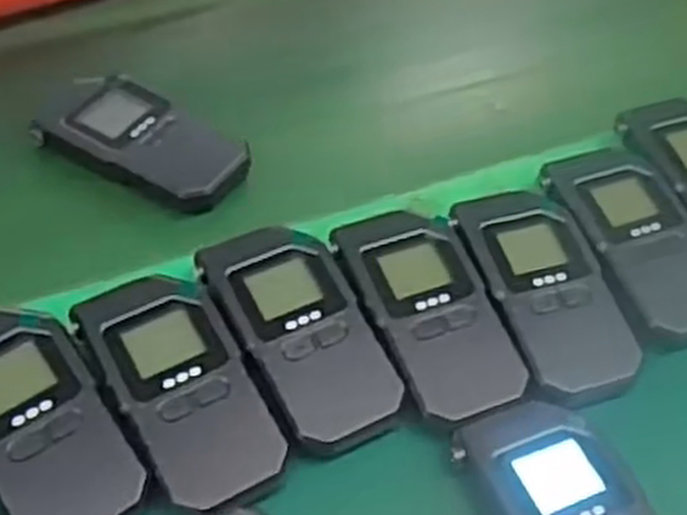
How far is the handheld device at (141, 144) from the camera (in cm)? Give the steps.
Endpoints: (56, 98), (235, 187)
Actual size ≈ 11.1 cm
Size in the image = √((235 − 56)² + (187 − 98)²) = 200 px
Focal length ≈ 950 px
Distance = focal length × actual size / size in the image = 950 × 11.1 / 200 = 52.7 cm
